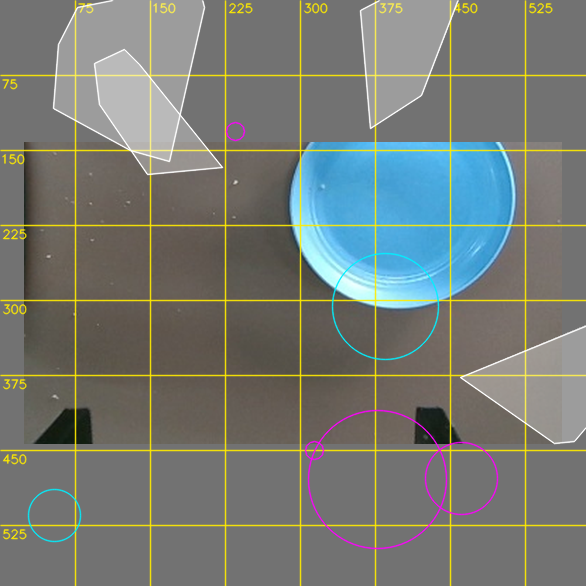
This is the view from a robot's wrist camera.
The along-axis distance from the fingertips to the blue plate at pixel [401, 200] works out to 13.6 in.
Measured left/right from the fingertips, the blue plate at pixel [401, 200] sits 4.4 in to the right.
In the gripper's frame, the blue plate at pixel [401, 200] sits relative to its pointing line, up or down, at 1.7 in up.
